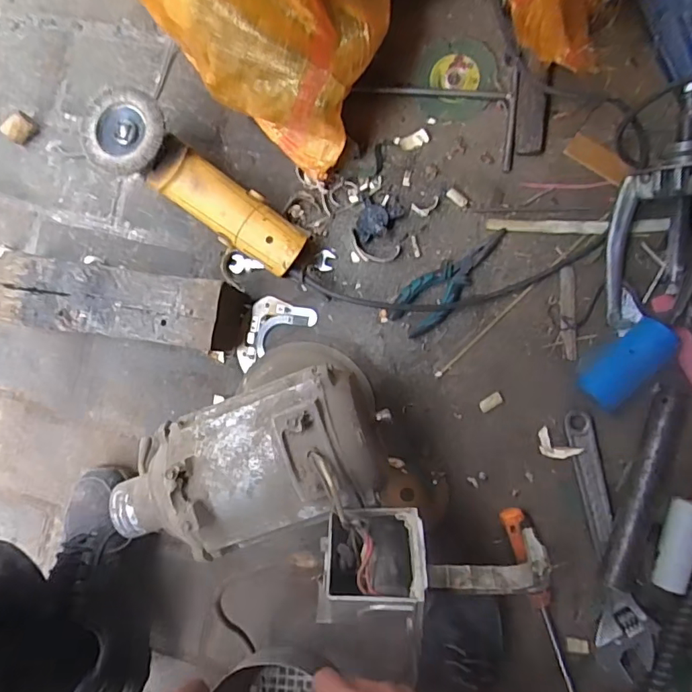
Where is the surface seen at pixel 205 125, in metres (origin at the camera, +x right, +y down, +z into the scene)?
(-0.183, -0.286, 0.662)

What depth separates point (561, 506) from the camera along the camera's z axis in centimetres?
58.6

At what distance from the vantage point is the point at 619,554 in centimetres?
54.2

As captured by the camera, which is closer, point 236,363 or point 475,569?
point 475,569

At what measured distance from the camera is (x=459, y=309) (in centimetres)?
61.0

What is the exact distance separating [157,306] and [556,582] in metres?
0.563

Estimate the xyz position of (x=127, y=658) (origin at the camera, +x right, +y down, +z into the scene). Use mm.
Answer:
(-250, 358, 585)

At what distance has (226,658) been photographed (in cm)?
63.6

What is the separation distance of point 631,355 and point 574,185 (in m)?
0.209

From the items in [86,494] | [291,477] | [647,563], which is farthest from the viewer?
[86,494]

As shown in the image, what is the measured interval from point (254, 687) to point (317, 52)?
0.669 meters

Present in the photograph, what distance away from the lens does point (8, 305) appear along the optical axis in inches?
24.45

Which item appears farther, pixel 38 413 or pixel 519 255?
pixel 38 413

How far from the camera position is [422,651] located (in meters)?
0.555

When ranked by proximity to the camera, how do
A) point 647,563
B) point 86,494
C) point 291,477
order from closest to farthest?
1. point 291,477
2. point 647,563
3. point 86,494

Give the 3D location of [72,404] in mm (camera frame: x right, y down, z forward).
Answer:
(-366, 78, 682)

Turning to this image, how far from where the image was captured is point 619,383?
1.824 ft

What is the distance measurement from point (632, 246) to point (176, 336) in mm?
538

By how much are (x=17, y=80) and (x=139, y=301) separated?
39.2 cm

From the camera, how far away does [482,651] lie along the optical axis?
1.752 ft

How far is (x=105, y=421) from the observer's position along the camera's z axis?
675 mm

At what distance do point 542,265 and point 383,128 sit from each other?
25.5 cm

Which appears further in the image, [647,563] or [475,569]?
[647,563]
